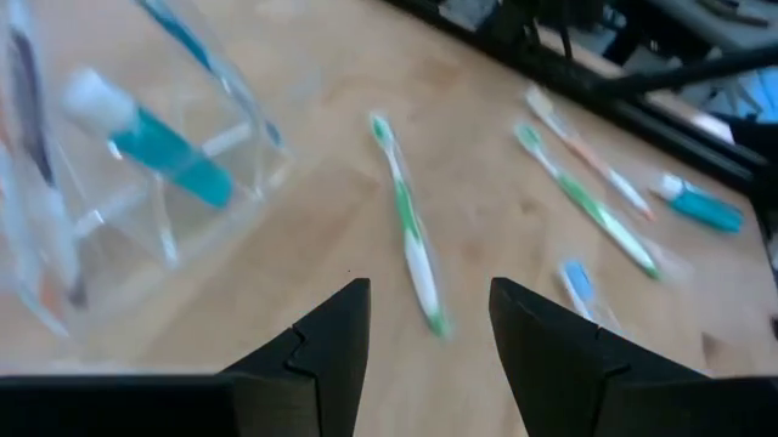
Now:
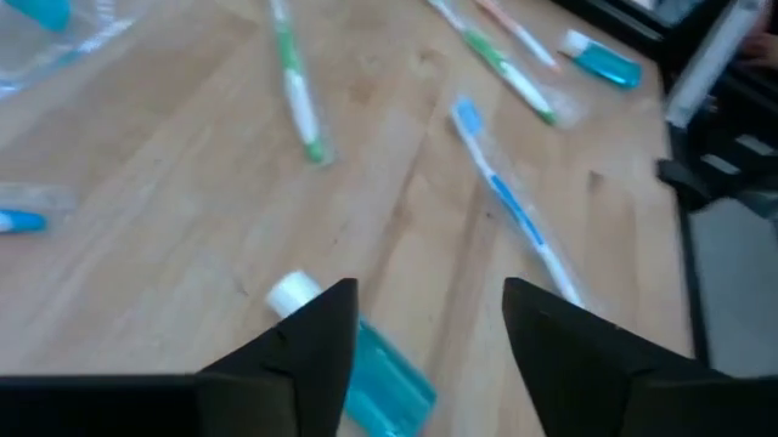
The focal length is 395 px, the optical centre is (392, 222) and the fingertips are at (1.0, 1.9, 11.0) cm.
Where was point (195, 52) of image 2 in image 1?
[324, 215]
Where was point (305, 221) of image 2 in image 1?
[433, 403]
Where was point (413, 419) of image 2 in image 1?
out of view
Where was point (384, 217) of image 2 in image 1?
[504, 397]
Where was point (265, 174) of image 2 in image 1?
[394, 349]
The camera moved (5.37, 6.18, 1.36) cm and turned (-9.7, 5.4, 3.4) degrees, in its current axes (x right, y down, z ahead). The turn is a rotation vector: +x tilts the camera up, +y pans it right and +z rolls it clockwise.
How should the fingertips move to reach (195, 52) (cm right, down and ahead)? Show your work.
Same point in image 1: (324, 215)
Lens distortion: small
With the camera's turn undone = (324, 215) rotated by (9.7, -5.4, -3.4) degrees = (281, 152)
Parallax in y = 152 - 52 = 100 px
Pixels from centre = 152 - 222 = -70 px
Depth = (focal length * move down - pixels from centre * move ahead) / parallax = (395 * 6.18 - (-70) * 1.36) / 100 = (2441.1 - (-95.2)) / 100 = 2536.3 / 100 = 25.4 cm
Right of the camera ≈ -12.8 cm
Down from the camera ≈ -11.1 cm
Offset = (right, down, depth) - fingertips = (-12.8, -11.1, 25.4) - (1.0, 1.9, 11.0) = (-13.8, -13.0, 14.4) cm
Between the fingers? no
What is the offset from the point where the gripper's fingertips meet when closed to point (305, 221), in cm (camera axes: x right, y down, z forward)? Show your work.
Same point in image 1: (433, 403)
Lens distortion: small
With the camera's turn undone = (433, 403) rotated by (9.7, -5.4, -3.4) degrees = (402, 325)
Parallax in y = 325 - 221 = 104 px
Pixels from centre = 325 - 222 = 103 px
Depth = (focal length * move down - pixels from centre * move ahead) / parallax = (395 * 6.18 - 103 * 1.36) / 104 = (2441.1 - 140.08) / 104 = 2301.02 / 104 = 22.1 cm
Right of the camera = (x - centre x) * depth / focal length = (305 - 392) * 22.1 / 395 = -4.9 cm
Down from the camera = (y - centre y) * depth / focal length = (221 - 222) * 22.1 / 395 = -0.1 cm
Offset = (right, down, depth) - fingertips = (-4.9, -0.1, 22.1) - (1.0, 1.9, 11.0) = (-5.9, -2.0, 11.1) cm
Between the fingers? no
